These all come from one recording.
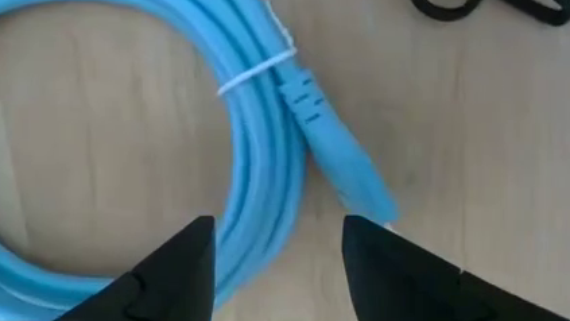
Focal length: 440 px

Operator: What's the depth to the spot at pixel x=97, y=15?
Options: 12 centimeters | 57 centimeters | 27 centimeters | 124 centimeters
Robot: 12 centimeters
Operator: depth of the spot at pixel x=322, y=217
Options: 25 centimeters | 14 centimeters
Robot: 14 centimeters
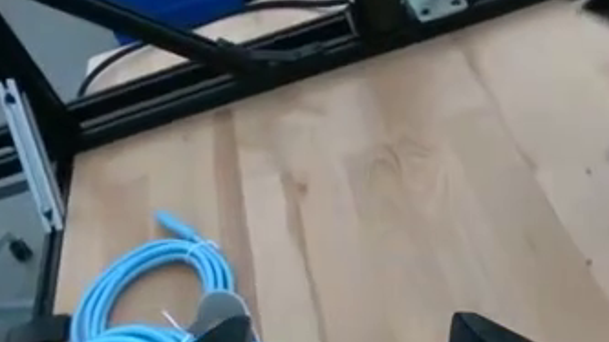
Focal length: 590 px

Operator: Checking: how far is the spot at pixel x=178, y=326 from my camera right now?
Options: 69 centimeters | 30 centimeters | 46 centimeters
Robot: 46 centimeters
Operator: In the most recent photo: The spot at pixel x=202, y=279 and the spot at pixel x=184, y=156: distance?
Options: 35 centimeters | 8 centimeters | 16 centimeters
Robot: 16 centimeters
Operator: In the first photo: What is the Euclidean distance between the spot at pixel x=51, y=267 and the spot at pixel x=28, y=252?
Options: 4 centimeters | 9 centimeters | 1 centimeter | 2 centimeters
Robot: 1 centimeter
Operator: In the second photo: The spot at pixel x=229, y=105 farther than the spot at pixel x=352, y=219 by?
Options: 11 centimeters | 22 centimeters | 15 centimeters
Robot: 15 centimeters
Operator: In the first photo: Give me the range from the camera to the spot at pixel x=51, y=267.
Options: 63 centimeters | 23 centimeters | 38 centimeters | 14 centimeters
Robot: 14 centimeters
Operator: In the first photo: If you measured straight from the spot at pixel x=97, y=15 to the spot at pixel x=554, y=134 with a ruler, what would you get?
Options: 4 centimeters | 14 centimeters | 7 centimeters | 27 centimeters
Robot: 14 centimeters
